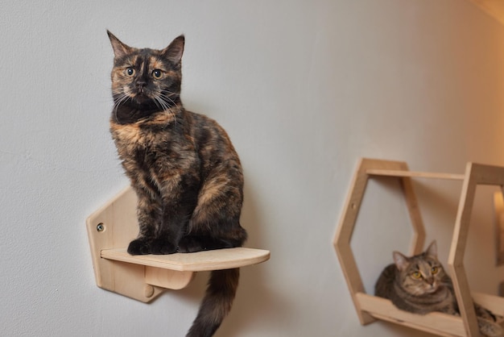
At its longest, the wooden shelf platform seen at [149, 266] measures roughly 0.32 metres.
The depth at the wooden shelf platform seen at [149, 266] is 1.28 metres.
